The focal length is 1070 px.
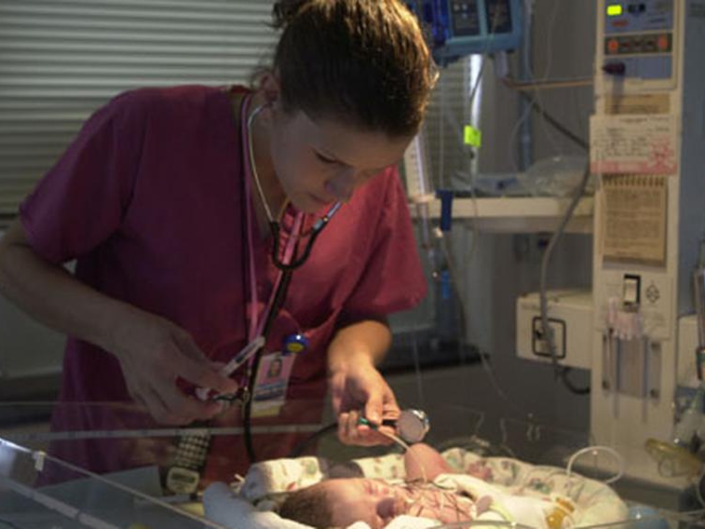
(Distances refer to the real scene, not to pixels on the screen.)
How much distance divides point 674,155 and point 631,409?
526 millimetres

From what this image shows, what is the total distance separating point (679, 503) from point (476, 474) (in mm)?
344

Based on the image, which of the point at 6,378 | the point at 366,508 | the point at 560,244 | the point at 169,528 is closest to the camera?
the point at 169,528

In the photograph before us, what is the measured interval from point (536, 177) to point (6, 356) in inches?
56.0

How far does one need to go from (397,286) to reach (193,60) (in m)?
1.24

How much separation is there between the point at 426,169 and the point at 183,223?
923 mm

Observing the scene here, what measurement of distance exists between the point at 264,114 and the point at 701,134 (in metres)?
0.95

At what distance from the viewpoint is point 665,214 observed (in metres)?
2.10

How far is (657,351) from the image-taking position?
214 cm

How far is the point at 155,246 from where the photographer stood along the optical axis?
5.65ft

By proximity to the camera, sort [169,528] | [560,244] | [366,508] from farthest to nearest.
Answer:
[560,244], [366,508], [169,528]

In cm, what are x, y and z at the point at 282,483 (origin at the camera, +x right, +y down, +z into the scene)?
(-11, 34, 166)

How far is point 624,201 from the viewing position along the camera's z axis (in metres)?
2.17

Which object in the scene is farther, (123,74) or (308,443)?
(123,74)

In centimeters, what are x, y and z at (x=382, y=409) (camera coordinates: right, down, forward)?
(5, 23, 173)

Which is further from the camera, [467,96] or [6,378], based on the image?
[467,96]

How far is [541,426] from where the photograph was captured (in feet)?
6.43

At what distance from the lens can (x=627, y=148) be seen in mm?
2145

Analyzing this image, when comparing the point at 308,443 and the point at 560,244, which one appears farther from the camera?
the point at 560,244

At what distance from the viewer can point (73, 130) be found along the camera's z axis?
9.10 feet

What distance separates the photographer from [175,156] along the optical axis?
172 centimetres

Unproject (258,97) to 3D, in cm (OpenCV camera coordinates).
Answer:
(-15, -26, 169)

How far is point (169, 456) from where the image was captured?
5.52 feet
